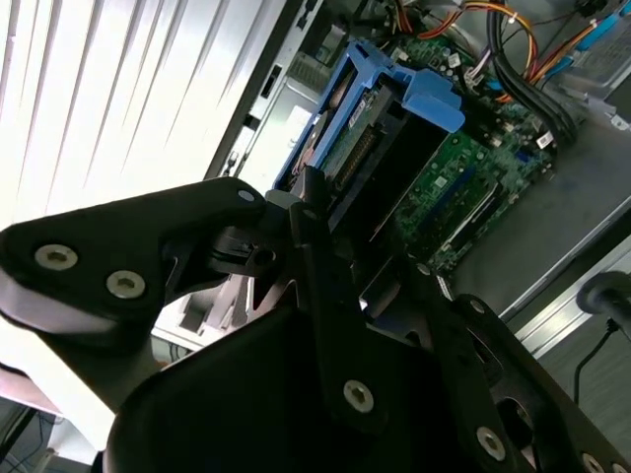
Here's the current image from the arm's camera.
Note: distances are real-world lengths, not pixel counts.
straight-line distance point 336,376 to point 197,70	462 millimeters
point 35,118 → point 394,410 length	577 millimeters
lens-to-point 390,223 distance	139 millimeters
closest to lens, point 394,410 or point 197,70	Point 394,410
point 446,59 camera depth	418 millimeters
depth of point 35,118	483 millimeters
